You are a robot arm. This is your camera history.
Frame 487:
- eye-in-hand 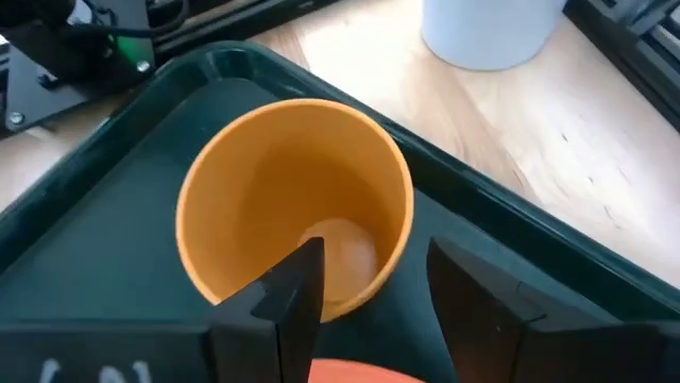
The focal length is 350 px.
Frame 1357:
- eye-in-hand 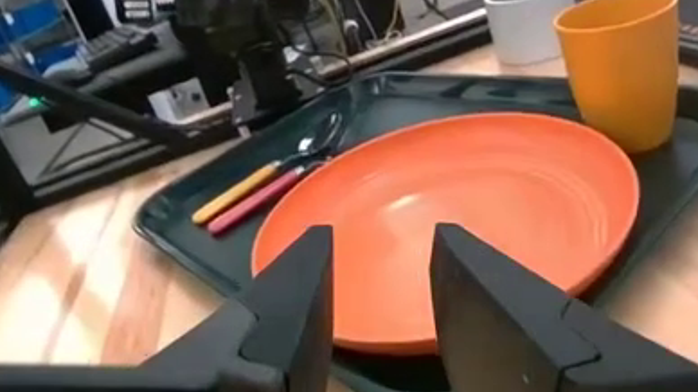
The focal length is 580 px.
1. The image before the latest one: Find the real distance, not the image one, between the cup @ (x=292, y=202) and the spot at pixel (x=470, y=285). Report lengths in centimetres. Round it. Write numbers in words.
Eleven centimetres.
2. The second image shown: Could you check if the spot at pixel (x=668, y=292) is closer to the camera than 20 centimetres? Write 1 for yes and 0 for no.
0
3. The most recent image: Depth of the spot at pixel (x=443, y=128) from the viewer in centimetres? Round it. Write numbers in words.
Forty-nine centimetres.
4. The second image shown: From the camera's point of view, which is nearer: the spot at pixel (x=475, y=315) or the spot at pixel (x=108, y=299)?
The spot at pixel (x=475, y=315).
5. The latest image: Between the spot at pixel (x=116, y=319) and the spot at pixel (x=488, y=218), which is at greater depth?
The spot at pixel (x=116, y=319).
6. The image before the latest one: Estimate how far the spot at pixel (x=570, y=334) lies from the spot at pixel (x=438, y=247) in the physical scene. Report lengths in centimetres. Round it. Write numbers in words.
Five centimetres.
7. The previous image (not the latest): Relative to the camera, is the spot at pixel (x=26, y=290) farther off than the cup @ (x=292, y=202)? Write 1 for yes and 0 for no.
1
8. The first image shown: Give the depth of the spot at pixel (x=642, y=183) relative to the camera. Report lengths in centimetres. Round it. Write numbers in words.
Twenty centimetres.
